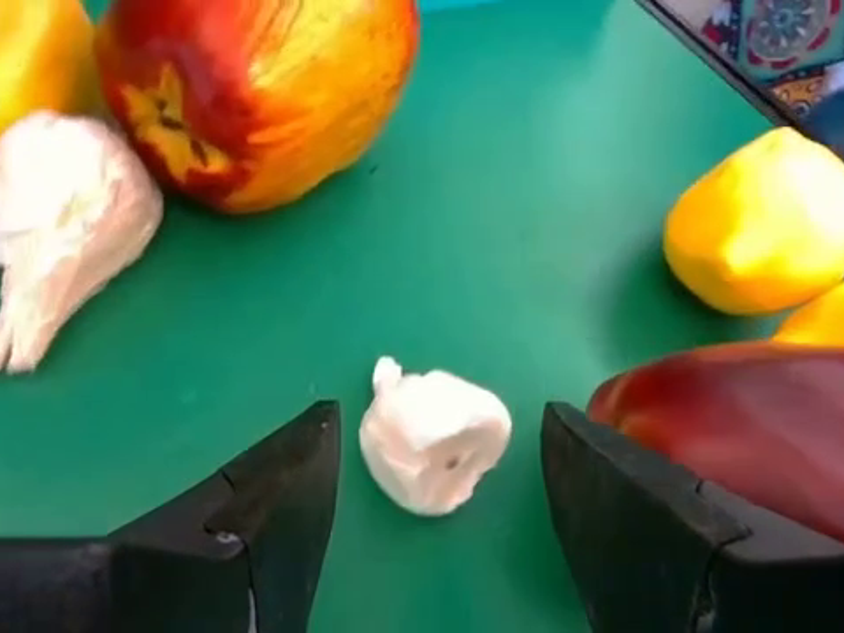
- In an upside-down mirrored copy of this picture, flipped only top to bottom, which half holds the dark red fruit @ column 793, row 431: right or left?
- right
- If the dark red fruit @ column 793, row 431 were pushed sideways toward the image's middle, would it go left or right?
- left
